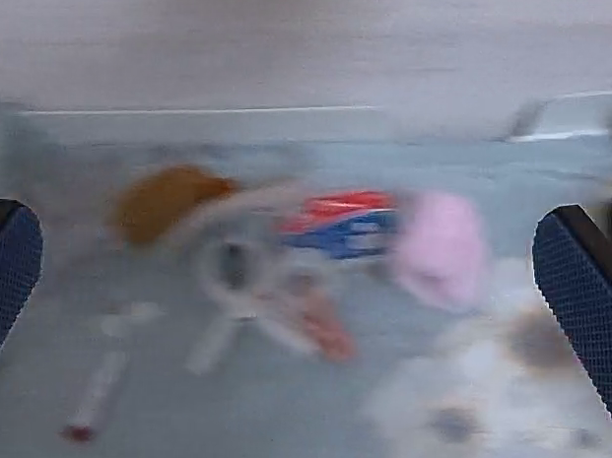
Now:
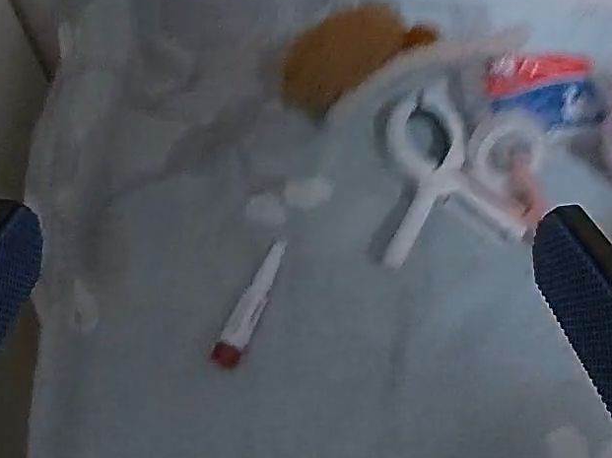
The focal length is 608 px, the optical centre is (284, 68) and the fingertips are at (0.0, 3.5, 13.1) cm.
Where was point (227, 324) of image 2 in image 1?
[79, 412]
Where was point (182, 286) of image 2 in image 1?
[50, 381]
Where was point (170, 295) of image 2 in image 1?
[41, 388]
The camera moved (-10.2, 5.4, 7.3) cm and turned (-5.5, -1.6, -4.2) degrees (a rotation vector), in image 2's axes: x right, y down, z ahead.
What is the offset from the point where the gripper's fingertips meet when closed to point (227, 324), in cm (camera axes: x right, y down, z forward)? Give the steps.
Match in image 1: (79, 412)
Lens distortion: too large to triangulate
Depth ≈ 25.5 cm
Right of the camera ≈ -2.5 cm
Down from the camera ≈ 11.5 cm
From the fingertips = (right, down, depth) − fingertips = (-2.5, 11.5, 25.5) − (0.0, 3.5, 13.1) = (-2.5, 8.0, 12.4) cm
Would closing now pinch that exact spot? no
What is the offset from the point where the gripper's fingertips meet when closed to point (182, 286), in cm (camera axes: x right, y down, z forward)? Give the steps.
Match in image 1: (50, 381)
Lens distortion: too large to triangulate
Depth ≈ 26.8 cm
Right of the camera ≈ -4.7 cm
Down from the camera ≈ 10.2 cm
From the fingertips = (right, down, depth) − fingertips = (-4.7, 10.2, 26.8) − (0.0, 3.5, 13.1) = (-4.7, 6.7, 13.7) cm
Would closing now pinch that exact spot? no
